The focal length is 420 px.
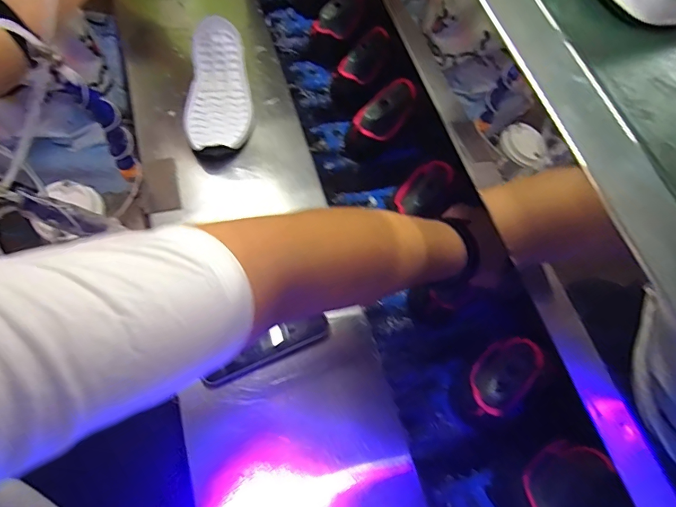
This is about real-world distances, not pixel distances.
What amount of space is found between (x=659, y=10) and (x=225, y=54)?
1.987 ft

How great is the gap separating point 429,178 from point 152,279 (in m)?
0.483

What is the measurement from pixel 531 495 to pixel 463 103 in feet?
2.658

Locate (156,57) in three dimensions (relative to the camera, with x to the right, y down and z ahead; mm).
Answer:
(-327, -347, 762)

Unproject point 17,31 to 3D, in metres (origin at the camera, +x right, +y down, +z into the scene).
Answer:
(-0.303, -0.208, 0.398)

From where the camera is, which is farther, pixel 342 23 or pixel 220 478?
pixel 342 23

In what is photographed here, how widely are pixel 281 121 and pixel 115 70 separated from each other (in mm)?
405

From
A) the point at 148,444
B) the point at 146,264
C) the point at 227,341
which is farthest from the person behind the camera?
the point at 148,444

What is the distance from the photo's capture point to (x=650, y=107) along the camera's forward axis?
286 mm

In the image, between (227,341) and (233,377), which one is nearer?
(227,341)

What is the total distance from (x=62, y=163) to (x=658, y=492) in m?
0.957

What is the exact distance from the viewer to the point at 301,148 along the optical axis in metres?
0.694

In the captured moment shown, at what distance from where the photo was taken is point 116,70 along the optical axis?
2.758 feet

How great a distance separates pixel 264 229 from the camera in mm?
265

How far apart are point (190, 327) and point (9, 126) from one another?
649mm

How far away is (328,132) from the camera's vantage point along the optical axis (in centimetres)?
74.4

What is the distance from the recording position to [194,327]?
8.53 inches

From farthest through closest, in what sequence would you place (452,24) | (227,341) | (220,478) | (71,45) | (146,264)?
(452,24) → (71,45) → (220,478) → (227,341) → (146,264)

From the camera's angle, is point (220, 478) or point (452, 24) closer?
point (220, 478)

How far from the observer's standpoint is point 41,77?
595 millimetres

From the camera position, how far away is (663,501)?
1.548 ft

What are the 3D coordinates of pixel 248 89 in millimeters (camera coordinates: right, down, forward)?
(-146, -262, 694)

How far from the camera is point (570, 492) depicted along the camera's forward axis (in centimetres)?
44.5
